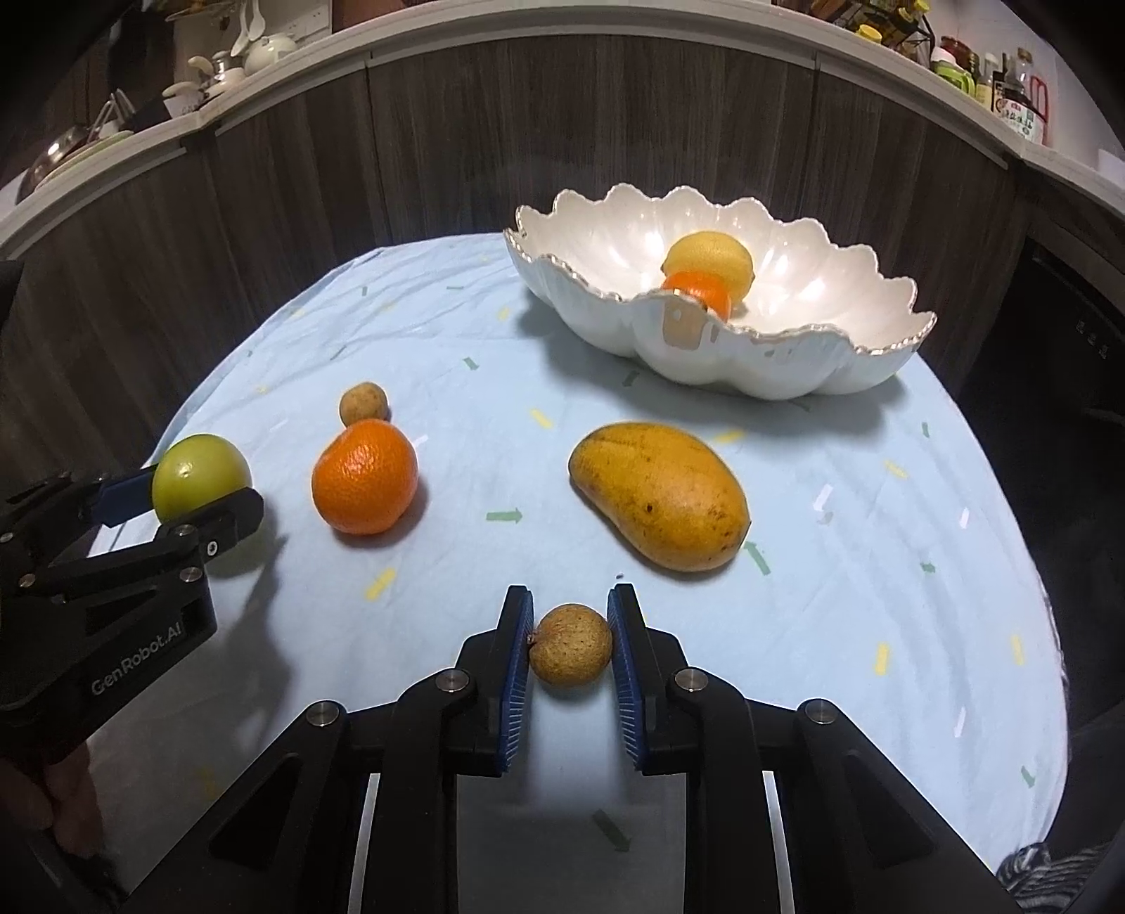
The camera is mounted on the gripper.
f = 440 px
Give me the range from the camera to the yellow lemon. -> Roughly 24.2 cm from the viewpoint.
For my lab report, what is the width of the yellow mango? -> My estimate is 4.6 cm.
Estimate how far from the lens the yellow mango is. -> 14.1 cm or so.
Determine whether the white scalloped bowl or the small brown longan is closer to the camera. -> The small brown longan is in front.
